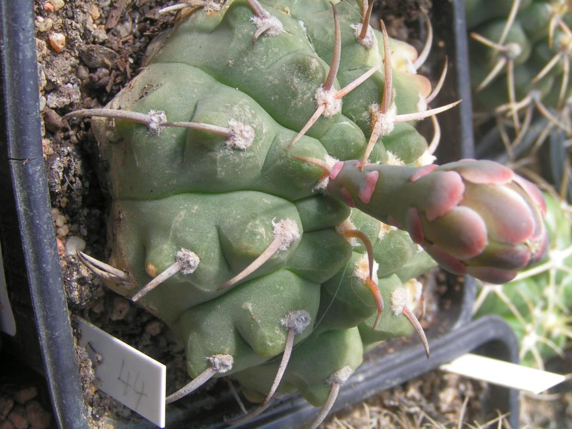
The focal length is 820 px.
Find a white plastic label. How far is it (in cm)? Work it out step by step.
Location: (503, 373)
Edges: (442, 365), (562, 381)
Apparent size = √((562 - 442)² + (381 - 365)²) = 121 px
True size ≈ 2.2 cm
Depth = focal length · true size / apparent size = 820 · 2.2 / 121 = 14.9 cm
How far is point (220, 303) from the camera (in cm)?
10.6
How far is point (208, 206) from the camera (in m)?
0.102
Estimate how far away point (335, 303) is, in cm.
11.3
